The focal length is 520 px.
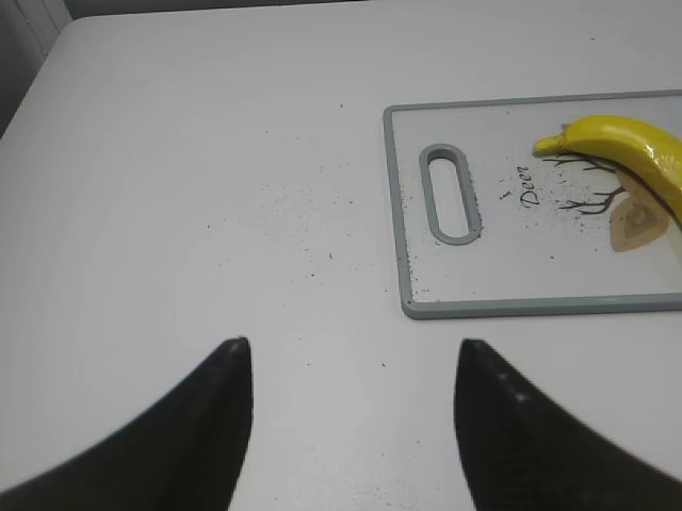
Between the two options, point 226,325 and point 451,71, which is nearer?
point 226,325

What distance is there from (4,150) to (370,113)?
1.142 feet

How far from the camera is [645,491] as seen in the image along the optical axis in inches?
2.52

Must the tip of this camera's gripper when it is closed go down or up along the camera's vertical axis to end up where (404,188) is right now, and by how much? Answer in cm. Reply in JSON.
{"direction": "up", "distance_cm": 7.5}

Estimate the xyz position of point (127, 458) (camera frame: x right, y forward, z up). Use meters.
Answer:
(-0.030, 0.072, -0.030)

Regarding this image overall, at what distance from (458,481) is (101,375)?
0.787ft

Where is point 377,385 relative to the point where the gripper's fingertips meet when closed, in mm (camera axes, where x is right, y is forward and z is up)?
(20, 221, -63)

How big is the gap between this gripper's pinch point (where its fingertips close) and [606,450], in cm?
5.7

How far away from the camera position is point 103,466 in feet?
0.230

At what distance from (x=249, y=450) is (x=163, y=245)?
0.181 metres

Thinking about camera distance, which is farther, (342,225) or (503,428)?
(342,225)

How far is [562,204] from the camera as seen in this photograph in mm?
415

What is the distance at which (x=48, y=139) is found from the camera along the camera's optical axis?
504mm

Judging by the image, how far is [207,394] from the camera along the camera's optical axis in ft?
0.298

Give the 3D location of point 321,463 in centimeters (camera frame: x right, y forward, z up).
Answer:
(-1.4, 31.4, -13.4)

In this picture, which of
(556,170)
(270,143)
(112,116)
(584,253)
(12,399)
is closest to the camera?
(12,399)

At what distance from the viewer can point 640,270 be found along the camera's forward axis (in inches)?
14.82

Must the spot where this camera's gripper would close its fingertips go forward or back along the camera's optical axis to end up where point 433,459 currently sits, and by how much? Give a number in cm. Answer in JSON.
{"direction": "forward", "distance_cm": 19.2}

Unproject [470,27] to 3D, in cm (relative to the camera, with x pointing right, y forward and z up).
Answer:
(14.0, 58.3, 23.6)

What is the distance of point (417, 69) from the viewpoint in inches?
21.30

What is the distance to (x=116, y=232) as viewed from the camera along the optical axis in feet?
1.413

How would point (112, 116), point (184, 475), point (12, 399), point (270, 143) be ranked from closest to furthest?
1. point (184, 475)
2. point (12, 399)
3. point (270, 143)
4. point (112, 116)

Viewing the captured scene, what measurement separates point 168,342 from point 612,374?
0.296 meters

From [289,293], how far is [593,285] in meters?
0.217

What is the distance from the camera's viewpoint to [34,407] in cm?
34.4

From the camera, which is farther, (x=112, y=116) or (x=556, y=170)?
(x=112, y=116)

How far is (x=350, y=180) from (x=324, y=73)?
155 mm
